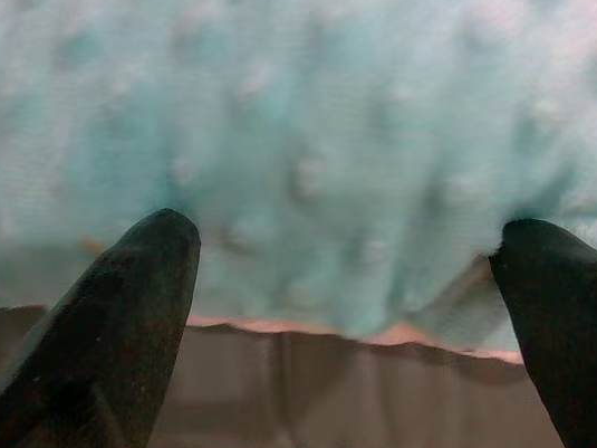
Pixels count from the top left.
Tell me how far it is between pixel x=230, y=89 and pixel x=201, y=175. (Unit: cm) Around 1.9 cm.
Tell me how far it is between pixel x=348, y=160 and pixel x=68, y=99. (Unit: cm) Around 6.1 cm.
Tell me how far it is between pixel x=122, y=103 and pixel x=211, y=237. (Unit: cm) Around 3.4 cm.
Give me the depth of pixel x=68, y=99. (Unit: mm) 96 mm, roughly.
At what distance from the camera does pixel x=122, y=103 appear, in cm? Approximately 9.3 cm.
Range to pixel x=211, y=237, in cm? About 10.3 cm.
